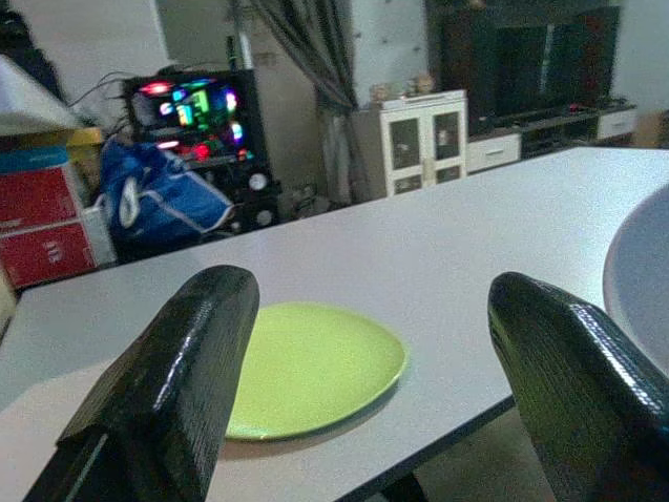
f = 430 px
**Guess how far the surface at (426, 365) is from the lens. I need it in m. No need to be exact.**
Measured from the camera, the surface at (426, 365) is 0.39 m away.

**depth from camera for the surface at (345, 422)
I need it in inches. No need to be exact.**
The distance between the lens and the surface at (345, 422) is 13 in.

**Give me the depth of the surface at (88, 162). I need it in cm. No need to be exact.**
Relative to the camera, the surface at (88, 162) sits at a depth of 95 cm.

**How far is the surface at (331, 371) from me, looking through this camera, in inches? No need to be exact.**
The z-distance from the camera to the surface at (331, 371) is 15 in.

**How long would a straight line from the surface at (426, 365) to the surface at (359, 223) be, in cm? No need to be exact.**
The 3D distance between the surface at (426, 365) and the surface at (359, 223) comes to 51 cm.

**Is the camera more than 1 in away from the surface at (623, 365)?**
Yes

